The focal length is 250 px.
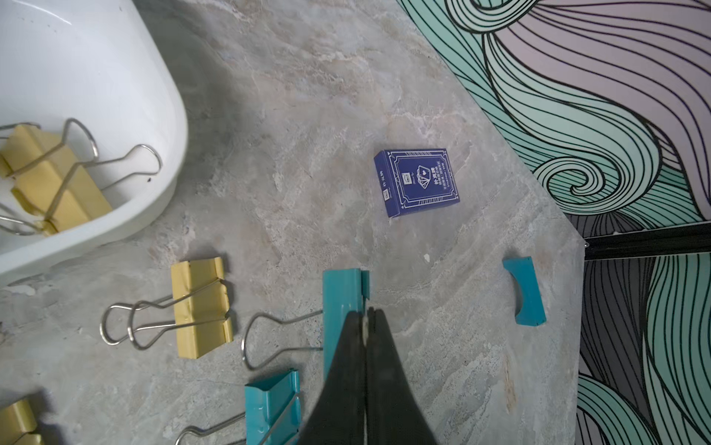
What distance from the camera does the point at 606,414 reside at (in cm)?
34.6

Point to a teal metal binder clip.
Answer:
(343, 297)

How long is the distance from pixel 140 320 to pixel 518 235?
448mm

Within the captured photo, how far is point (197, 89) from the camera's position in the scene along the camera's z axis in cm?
18.6

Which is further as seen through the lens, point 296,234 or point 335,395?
point 296,234

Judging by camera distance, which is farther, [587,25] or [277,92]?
[587,25]

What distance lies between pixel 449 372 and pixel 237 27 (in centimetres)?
35.6

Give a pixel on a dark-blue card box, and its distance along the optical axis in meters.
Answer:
[417,183], 0.265 meters

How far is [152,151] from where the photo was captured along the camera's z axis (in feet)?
0.529

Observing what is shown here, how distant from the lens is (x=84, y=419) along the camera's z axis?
0.404 feet

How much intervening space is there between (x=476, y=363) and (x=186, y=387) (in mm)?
263

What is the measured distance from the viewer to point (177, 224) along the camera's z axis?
16.0 centimetres

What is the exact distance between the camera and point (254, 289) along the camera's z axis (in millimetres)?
173

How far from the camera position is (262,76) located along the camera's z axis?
217 millimetres

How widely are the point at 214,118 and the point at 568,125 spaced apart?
1.489ft

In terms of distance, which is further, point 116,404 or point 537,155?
point 537,155

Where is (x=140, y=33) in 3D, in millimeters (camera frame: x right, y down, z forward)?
(-122, -95, 137)

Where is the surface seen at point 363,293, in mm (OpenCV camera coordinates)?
(1, 28, 100)

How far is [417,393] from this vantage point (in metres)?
0.223
